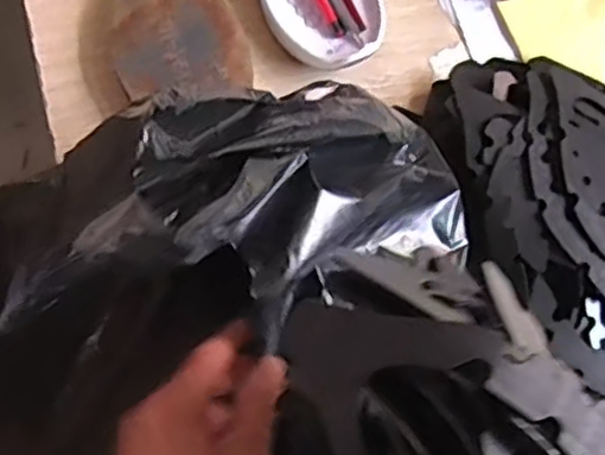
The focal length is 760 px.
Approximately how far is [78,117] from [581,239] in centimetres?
41.1

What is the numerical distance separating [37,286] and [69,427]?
0.087 meters

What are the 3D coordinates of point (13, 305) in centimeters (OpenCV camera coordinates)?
(-14.5, 3.9, 36.8)

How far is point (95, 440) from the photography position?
0.420m

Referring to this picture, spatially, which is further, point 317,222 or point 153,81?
point 153,81

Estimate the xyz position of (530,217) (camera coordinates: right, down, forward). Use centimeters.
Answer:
(16.9, -0.6, 57.7)

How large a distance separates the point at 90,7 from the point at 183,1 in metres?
0.080

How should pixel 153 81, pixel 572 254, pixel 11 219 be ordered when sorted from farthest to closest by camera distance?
pixel 153 81 → pixel 572 254 → pixel 11 219

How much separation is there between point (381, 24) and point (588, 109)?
18.1 centimetres

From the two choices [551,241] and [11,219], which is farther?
[551,241]

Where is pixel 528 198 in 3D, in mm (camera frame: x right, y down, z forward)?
(168, -20, 582)

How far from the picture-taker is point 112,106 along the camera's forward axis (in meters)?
0.633

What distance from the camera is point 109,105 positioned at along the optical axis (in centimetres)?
63.3

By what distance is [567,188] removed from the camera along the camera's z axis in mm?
581

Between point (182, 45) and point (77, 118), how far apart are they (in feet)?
0.348

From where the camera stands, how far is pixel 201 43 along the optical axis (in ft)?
2.108

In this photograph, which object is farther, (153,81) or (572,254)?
(153,81)

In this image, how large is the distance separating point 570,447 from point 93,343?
283 millimetres

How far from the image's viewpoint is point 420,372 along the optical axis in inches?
9.88

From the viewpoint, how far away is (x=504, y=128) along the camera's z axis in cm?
59.9

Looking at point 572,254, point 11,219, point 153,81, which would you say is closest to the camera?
point 11,219

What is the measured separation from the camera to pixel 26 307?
37.7 cm

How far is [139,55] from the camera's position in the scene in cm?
63.8
